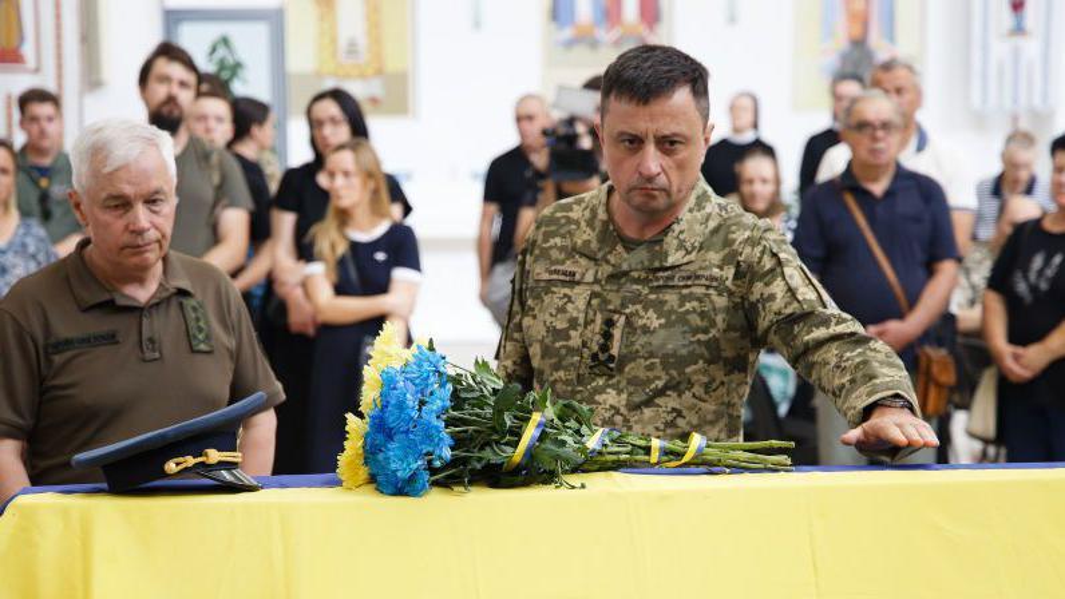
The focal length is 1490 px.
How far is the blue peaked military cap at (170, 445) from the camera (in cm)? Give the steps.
Opposite edges: (71, 465), (265, 399)
Actual span ~ 32.9 cm
Apparent span = sqrt((265 - 71)**2 + (465 - 399)**2) = 205 px
Depth = focal length * actual span / apparent span = 1490 * 32.9 / 205 = 239.1 cm
